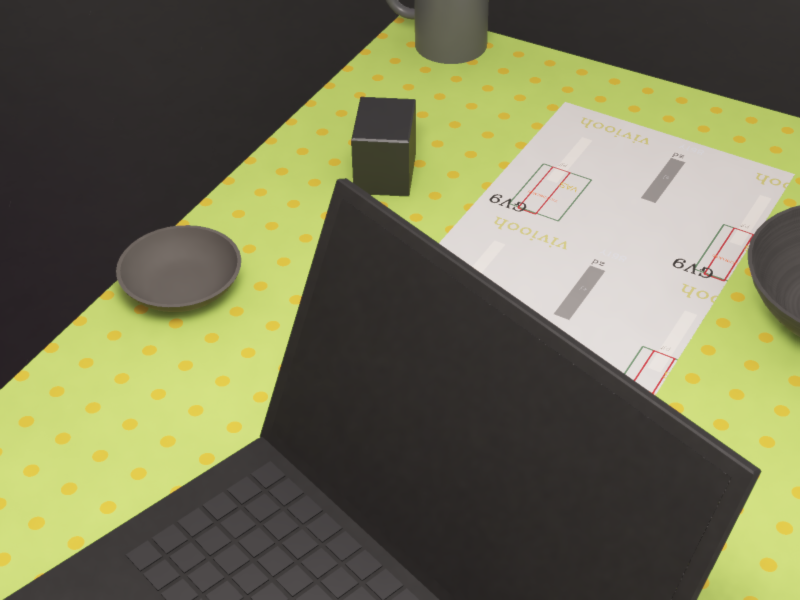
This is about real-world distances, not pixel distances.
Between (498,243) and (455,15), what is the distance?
0.864 ft

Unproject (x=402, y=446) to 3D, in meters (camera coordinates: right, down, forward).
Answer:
(0.001, 0.087, 0.795)

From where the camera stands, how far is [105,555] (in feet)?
2.679

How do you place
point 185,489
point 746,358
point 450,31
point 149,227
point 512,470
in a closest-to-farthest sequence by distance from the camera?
point 512,470, point 185,489, point 746,358, point 450,31, point 149,227

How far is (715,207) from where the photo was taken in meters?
1.075

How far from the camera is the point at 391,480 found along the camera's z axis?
80.5 cm

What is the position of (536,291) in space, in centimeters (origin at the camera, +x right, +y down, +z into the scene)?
(10.2, -0.6, 100.4)

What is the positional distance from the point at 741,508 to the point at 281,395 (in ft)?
1.079

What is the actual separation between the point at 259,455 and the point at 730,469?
342 mm

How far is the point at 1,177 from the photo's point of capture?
105.31 inches

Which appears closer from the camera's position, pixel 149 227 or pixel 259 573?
pixel 259 573

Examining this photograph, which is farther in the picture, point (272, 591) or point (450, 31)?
point (450, 31)

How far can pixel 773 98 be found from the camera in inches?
111.92

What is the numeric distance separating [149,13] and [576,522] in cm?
263.7

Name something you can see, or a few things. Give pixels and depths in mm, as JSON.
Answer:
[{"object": "block", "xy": [384, 145], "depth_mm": 1057}]

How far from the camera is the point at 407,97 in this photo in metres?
1.196

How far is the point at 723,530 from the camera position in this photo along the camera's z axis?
649 millimetres

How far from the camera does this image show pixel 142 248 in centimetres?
102.1
